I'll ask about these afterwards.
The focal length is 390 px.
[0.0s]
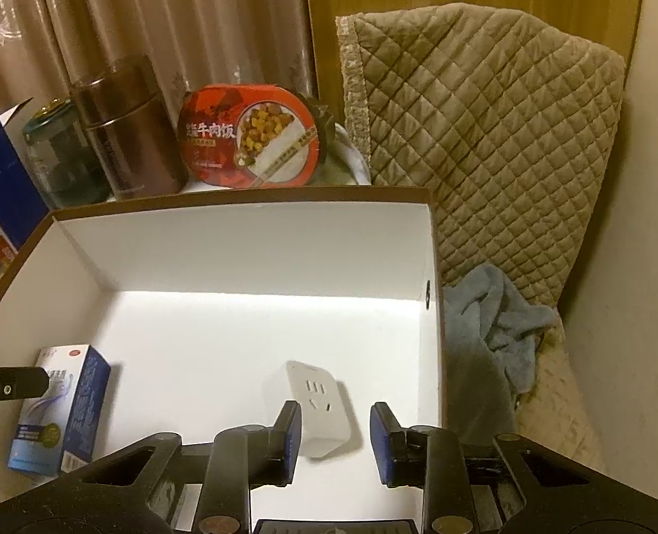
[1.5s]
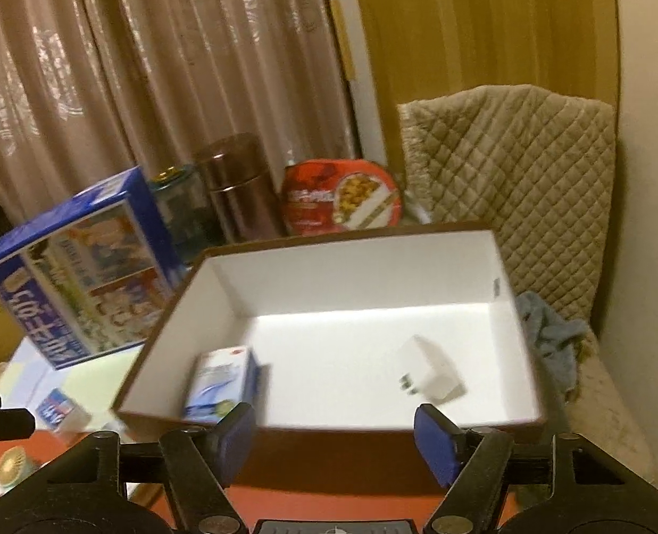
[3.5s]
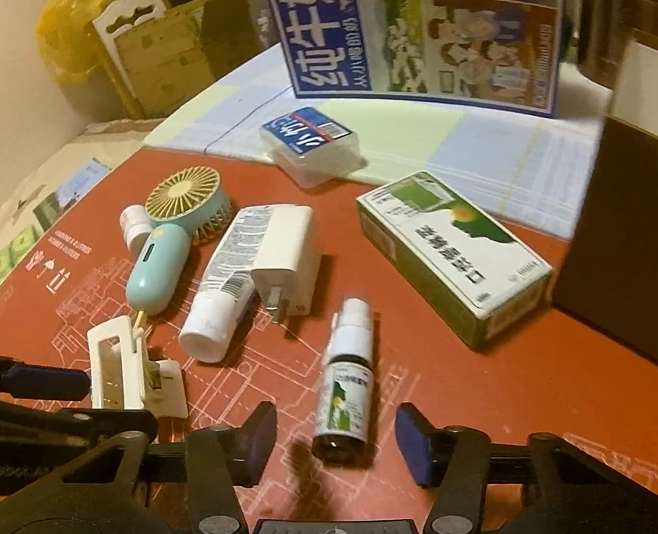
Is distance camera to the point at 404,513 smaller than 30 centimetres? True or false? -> True
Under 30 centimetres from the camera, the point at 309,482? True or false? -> True
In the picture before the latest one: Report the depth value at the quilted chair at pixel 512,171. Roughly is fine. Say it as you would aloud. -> Sixty-three centimetres
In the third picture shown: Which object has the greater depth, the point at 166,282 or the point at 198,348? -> The point at 166,282
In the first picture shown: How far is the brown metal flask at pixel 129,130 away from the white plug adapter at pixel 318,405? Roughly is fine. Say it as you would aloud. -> Thirty-nine centimetres
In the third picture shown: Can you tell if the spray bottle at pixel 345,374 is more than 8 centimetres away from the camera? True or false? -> True
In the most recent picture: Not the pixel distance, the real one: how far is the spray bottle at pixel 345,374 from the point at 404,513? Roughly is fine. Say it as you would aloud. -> Seven centimetres
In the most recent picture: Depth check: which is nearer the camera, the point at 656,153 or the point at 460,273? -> The point at 656,153
